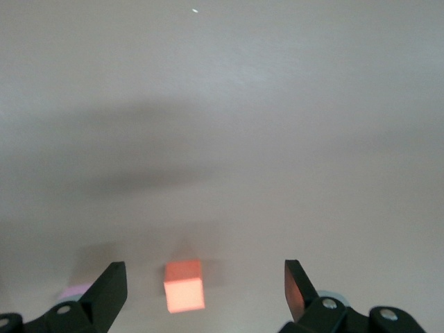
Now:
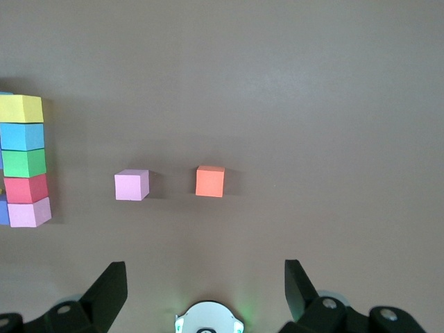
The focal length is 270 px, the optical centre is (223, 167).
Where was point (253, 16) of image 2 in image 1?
[207, 63]
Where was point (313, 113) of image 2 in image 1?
[301, 177]
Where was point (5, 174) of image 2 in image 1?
out of view
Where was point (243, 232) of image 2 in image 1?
[233, 323]
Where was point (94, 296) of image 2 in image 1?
on the gripper
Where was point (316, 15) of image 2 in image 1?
[292, 53]
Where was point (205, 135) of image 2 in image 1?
[166, 226]
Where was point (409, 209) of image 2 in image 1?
[418, 261]
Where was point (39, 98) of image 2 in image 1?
out of view
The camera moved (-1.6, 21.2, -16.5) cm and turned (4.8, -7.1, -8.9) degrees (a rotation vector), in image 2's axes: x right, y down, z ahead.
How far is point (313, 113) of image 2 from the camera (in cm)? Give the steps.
In image 1: (301, 177)
Lens distortion: small
With the camera's turn undone = (301, 177) rotated by (-4.8, 7.1, 8.9) degrees = (335, 216)
Parallax in y = 216 - 113 = 103 px
Pixels from centre = 216 - 167 = 49 px
Depth = (focal length * move down - pixels from centre * move ahead) / parallax = (270 * 21.2 - 49 * (-16.5)) / 103 = (5724 - (-808.5)) / 103 = 6532.5 / 103 = 63.4 cm
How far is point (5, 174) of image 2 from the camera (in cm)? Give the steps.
In image 1: out of view, so can't triangulate
Depth ~ 62.0 cm
